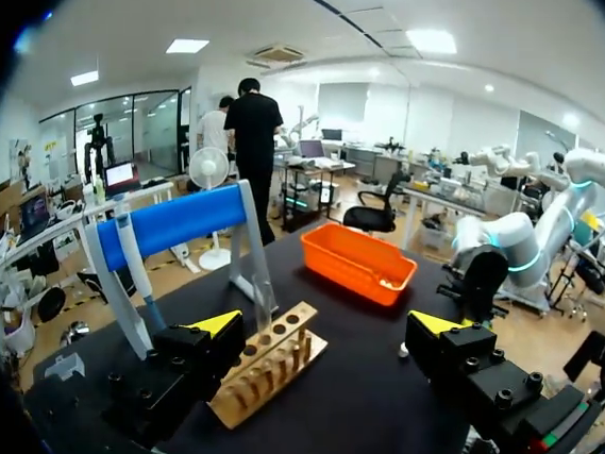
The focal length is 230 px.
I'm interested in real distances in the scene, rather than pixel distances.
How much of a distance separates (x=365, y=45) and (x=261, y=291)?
3824 mm

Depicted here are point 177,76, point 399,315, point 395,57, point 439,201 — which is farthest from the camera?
point 177,76

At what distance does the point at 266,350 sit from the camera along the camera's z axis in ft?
0.954

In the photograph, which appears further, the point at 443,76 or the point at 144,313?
the point at 443,76

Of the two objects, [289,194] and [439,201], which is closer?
[439,201]

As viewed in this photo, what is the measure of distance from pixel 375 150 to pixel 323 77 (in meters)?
2.343

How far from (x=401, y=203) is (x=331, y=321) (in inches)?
146.79

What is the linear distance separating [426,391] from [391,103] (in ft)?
18.523

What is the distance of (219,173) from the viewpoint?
170.9 cm

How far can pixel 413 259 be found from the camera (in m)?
0.672

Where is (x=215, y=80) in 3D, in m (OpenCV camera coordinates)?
(-1.928, -3.103, 3.809)

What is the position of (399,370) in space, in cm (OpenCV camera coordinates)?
(17.1, 26.5, 32.6)

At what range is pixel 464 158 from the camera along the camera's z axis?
55.24 inches

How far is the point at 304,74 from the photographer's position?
4532 mm

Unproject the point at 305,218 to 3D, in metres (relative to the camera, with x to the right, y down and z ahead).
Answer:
(0.039, -0.102, 2.746)

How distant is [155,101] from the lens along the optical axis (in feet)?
13.264

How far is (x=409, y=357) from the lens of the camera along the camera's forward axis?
1.147ft

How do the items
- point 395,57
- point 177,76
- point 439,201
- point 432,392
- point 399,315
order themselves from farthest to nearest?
point 177,76 > point 395,57 > point 439,201 > point 399,315 > point 432,392

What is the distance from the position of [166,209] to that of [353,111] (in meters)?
5.925

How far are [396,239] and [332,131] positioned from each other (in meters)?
4.066

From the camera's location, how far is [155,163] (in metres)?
4.671

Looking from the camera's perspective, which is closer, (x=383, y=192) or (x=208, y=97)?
(x=383, y=192)

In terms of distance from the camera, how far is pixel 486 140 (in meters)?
3.321
